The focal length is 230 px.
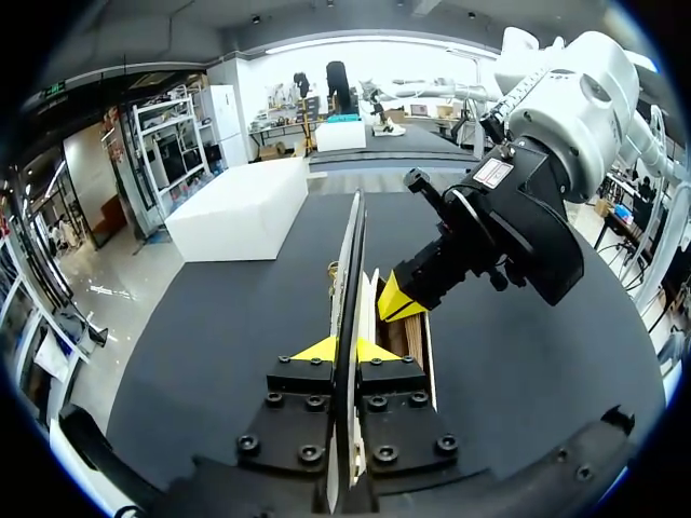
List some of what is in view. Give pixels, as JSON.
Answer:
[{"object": "bag", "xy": [419, 343]}]

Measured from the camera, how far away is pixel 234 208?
0.449m

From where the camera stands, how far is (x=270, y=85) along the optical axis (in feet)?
13.396

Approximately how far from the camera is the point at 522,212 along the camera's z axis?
0.103 m

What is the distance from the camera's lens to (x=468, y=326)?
335mm

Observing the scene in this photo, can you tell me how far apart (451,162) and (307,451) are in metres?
1.342

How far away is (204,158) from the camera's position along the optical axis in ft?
9.984

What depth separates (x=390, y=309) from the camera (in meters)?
0.200

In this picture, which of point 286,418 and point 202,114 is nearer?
point 286,418

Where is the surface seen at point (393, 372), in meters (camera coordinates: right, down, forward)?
(0.019, 0.046, 0.081)

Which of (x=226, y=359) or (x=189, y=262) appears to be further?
(x=189, y=262)

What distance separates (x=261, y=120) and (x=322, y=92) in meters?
1.579

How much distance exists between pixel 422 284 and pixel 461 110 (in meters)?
4.505

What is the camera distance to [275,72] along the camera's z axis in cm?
388.9

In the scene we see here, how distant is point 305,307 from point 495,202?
35.7 cm

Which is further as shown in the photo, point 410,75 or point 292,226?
point 410,75

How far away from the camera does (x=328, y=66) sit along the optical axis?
325.7cm

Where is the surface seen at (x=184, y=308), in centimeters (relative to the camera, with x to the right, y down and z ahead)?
(-36.9, 11.6, 42.1)
